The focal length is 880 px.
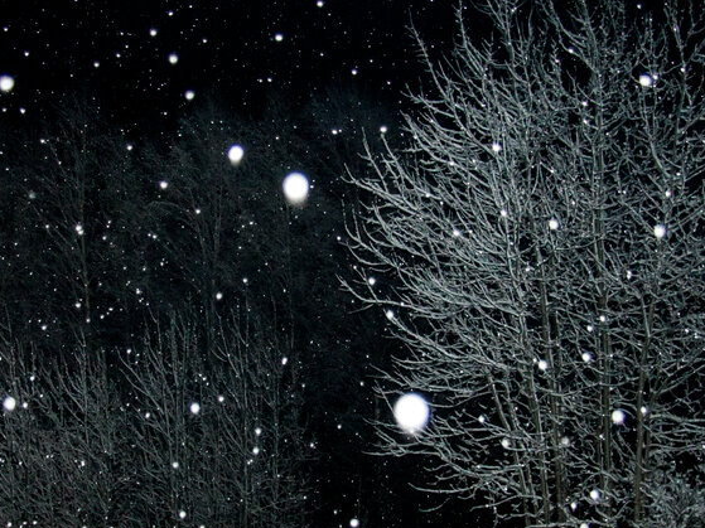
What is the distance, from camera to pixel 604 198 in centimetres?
1154

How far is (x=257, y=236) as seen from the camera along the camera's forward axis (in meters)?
28.0

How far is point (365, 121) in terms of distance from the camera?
2977cm

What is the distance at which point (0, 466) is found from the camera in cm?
1908

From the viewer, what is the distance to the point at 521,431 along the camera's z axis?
1133 cm

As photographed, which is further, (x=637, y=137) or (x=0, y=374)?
(x=0, y=374)

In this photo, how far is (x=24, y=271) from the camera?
89.6 feet

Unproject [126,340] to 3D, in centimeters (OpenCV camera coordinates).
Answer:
(-695, 238, 2688)

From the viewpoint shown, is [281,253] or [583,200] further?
[281,253]

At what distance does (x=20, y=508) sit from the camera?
62.5ft

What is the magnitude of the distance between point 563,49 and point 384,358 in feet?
50.6

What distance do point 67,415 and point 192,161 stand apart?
1034 centimetres

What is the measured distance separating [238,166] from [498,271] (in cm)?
1894

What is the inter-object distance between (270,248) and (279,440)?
7.98 meters

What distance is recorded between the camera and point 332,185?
96.2ft

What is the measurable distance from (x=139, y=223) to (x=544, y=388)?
64.6 feet

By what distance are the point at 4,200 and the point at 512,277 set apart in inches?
841

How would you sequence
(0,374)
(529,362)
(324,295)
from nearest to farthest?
(529,362), (0,374), (324,295)

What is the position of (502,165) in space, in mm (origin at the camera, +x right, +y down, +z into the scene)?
(1942, -1262, 11595)

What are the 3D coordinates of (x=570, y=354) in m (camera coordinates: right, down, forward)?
(2.90, 1.22, 11.77)

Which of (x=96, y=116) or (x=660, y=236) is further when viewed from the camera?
(x=96, y=116)

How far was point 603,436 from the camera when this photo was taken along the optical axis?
37.6 ft

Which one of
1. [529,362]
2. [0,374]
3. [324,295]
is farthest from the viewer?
[324,295]
